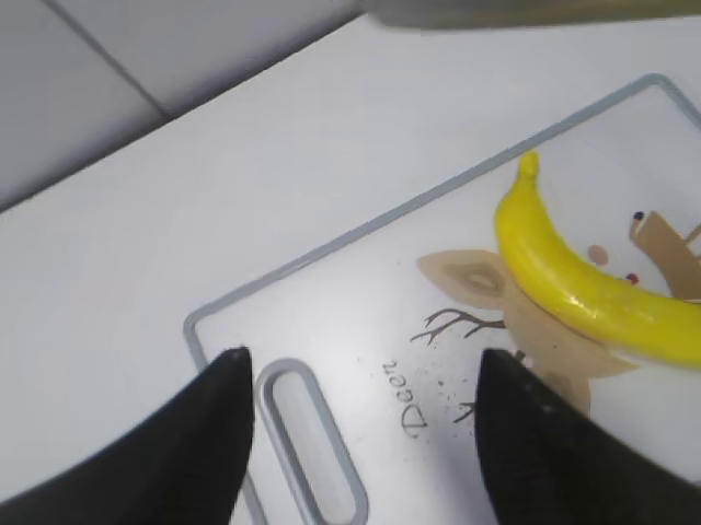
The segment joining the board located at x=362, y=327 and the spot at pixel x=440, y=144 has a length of 13.7 cm.
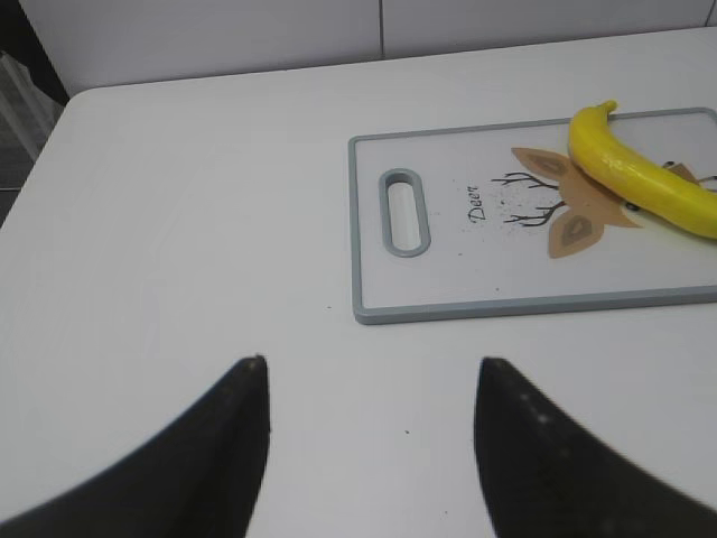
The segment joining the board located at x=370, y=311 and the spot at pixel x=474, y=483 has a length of 14.3 cm.
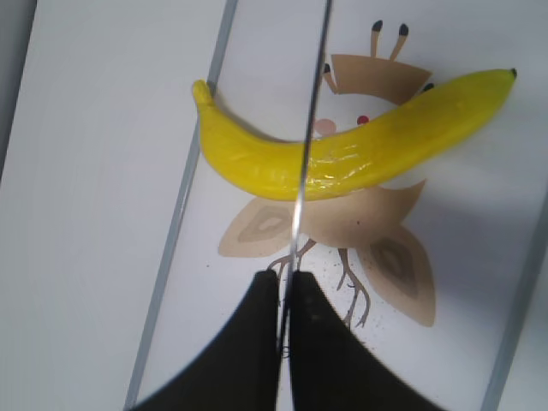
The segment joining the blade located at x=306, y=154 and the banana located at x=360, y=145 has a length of 3.0 cm.
